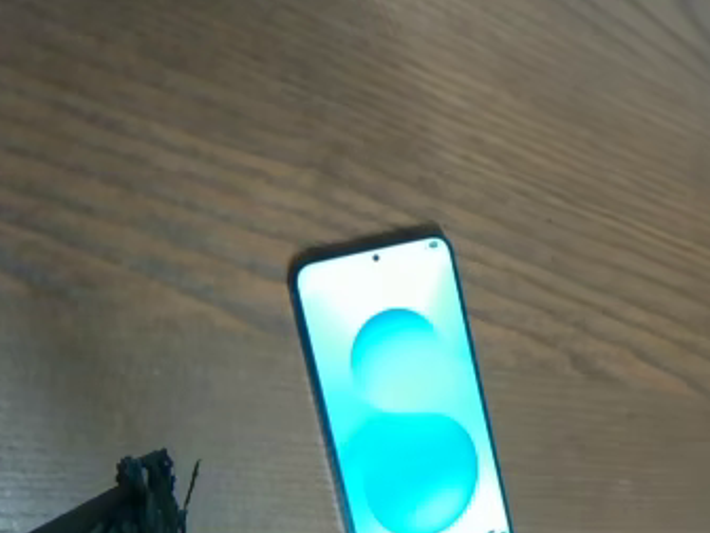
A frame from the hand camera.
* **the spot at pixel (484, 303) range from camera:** 32.6 cm.
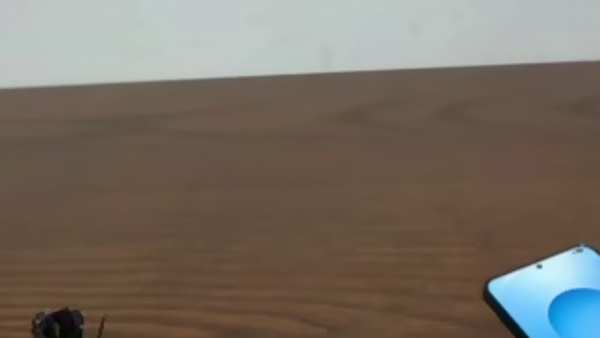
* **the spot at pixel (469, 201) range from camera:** 40.5 cm.
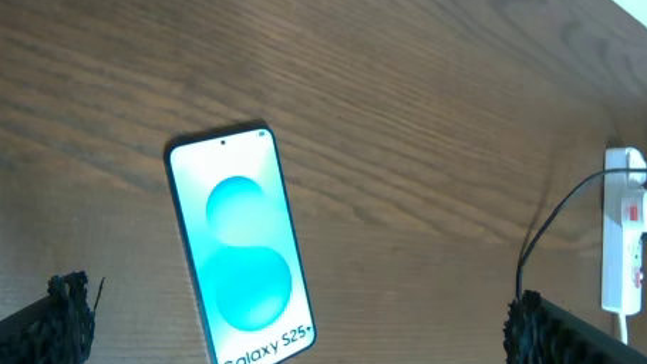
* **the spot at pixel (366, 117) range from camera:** 37.2 cm.
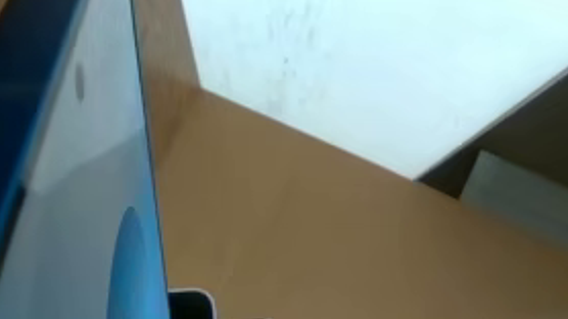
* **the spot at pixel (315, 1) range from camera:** 60.9 cm.
